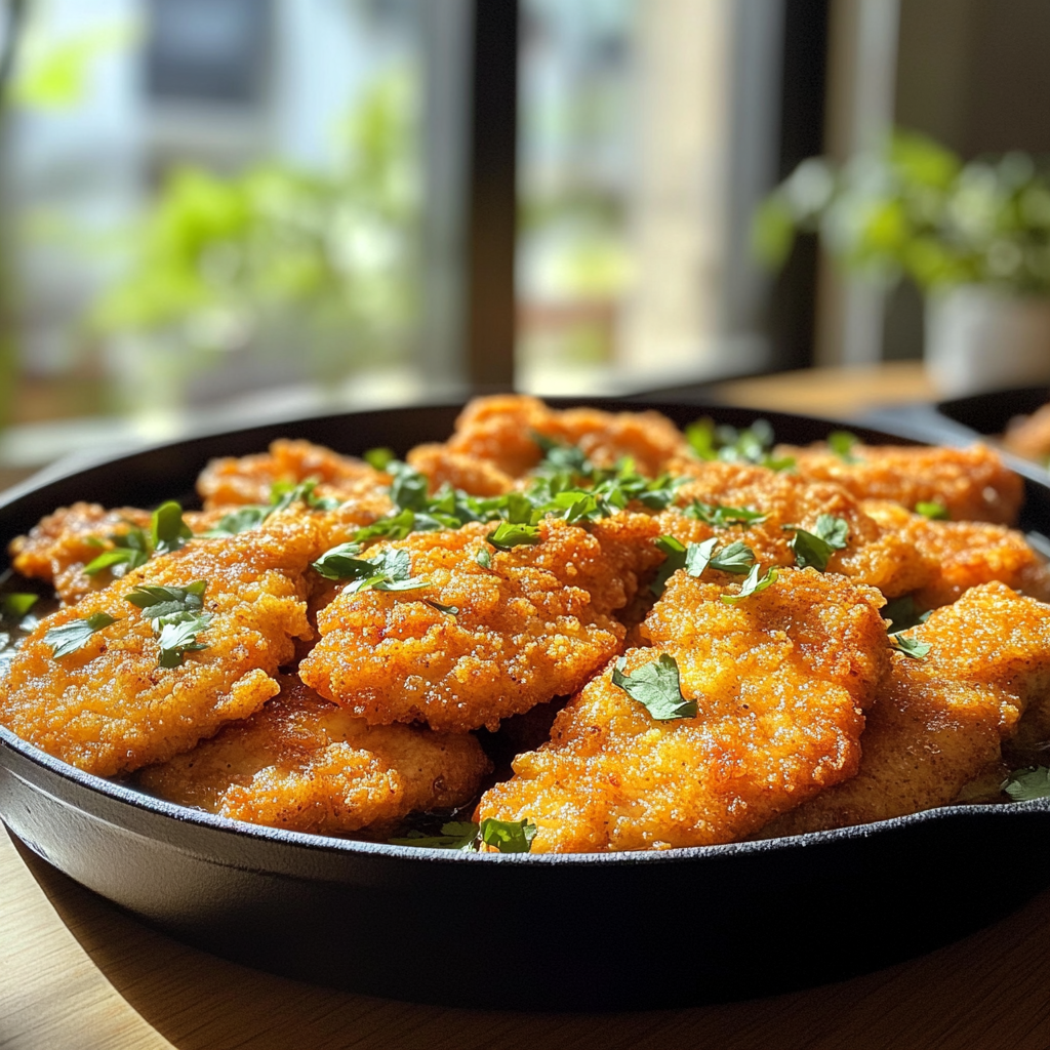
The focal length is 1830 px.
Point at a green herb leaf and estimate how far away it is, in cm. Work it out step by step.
Position in the image: (445, 839)
Edges: (388, 841), (477, 835)
Span in pixels = √((477 - 388)² + (841 - 835)²) = 89 px
Actual span ≈ 2.2 cm
Depth = focal length × actual span / span in pixels = 1830 × 2.2 / 89 = 45.2 cm
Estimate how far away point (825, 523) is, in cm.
55.6
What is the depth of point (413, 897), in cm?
39.4
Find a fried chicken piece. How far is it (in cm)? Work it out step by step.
Position in the image: (736, 733)
Edges: (478, 815), (881, 619)
Span in pixels = √((881 - 478)² + (815 - 619)²) = 448 px
Actual span ≈ 11.0 cm
Depth = focal length × actual span / span in pixels = 1830 × 11.0 / 448 = 44.9 cm
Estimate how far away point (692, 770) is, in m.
0.435
